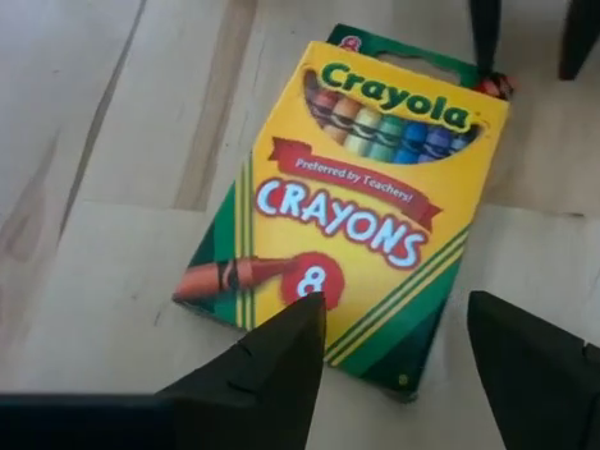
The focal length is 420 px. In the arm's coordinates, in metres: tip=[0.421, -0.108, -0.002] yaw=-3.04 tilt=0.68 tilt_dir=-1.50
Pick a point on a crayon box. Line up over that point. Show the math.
Crayon box: at (352, 203)
Spot straight below the gripper: (399, 306)
Error right in the image ~ -0.012 m
Error up in the image ~ 0.029 m
Image right, in the arm's axes = (cos(yaw), sin(yaw)) = (cos(-3.04), sin(-3.04)) = (-0.995, -0.101)
Image up, in the arm's axes = (-sin(yaw), cos(yaw)) = (0.101, -0.995)
Move = error right * image right + error up * image up = -0.012 * (-0.995, -0.101) + 0.029 * (0.101, -0.995) = (0.015, -0.028) m
New position = tip + move = (0.421, -0.108) + (0.015, -0.028) = (0.436, -0.136) m
Distance to move = sqrt(0.015**2 + (-0.028)**2) = 0.032 m
Lined up before the move (within 0.02 m)? 0.032 >= 0.02, so no
